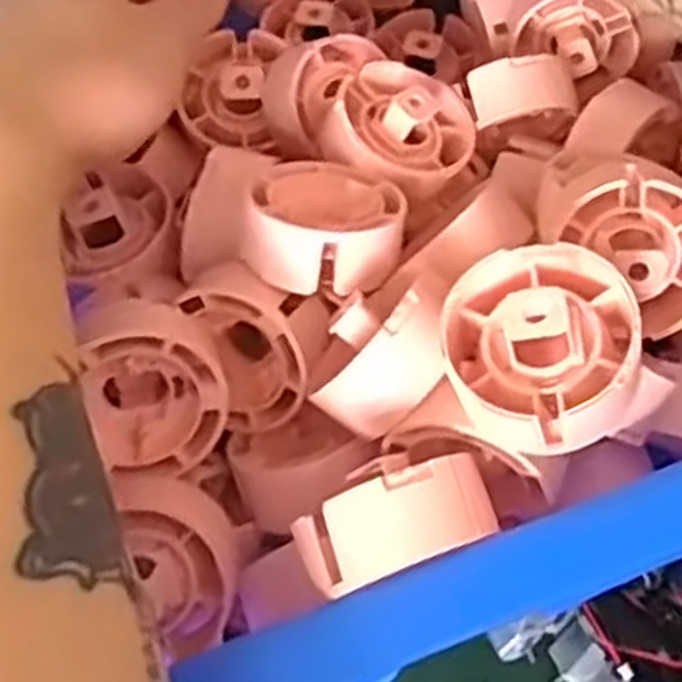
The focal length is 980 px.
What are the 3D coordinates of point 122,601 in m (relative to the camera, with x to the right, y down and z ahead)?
(-0.047, 0.056, 0.241)

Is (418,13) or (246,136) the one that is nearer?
(246,136)

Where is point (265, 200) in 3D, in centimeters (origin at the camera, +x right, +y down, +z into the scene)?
(-2.4, -4.7, 32.9)

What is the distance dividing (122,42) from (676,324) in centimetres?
19.9

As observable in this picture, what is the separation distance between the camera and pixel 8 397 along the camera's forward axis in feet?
0.816

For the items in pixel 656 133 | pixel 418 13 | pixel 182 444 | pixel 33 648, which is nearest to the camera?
pixel 33 648

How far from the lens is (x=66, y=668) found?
223 mm

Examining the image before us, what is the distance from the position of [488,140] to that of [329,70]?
7.2 centimetres

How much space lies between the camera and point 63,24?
12.13 inches

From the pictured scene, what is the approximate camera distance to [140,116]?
314 millimetres

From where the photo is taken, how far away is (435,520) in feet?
0.896

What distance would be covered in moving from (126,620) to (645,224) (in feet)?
0.601

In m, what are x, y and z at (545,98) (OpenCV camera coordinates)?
(0.080, -0.095, 0.372)

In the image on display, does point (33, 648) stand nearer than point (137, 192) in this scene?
Yes

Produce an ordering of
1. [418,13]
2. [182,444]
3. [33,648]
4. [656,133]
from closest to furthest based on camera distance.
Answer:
[33,648] → [182,444] → [656,133] → [418,13]

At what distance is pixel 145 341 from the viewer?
0.316 m

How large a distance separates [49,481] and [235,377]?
0.373ft

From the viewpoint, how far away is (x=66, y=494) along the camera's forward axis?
0.810 ft

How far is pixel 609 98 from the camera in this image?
0.365 metres

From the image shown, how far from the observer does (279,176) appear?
0.346m

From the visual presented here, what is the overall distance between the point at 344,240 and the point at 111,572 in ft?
0.402

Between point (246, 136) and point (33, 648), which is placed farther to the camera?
point (246, 136)

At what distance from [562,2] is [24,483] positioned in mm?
278
